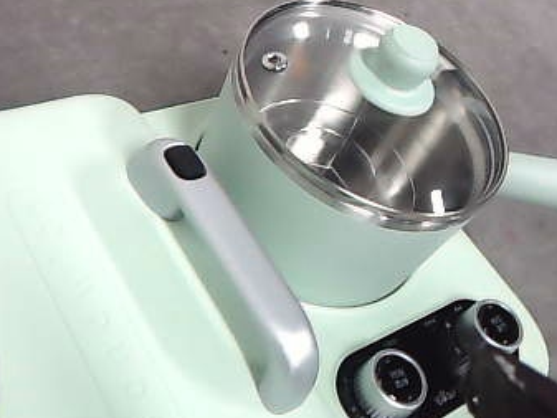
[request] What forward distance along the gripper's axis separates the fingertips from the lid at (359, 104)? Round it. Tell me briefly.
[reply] About 29 centimetres.
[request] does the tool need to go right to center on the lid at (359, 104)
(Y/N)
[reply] Y
